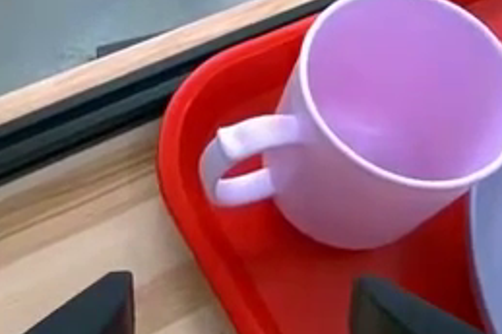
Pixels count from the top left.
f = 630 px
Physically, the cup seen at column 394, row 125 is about 112 millimetres in length.
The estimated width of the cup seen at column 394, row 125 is 74 millimetres.
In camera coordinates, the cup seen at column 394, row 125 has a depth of 307 millimetres.
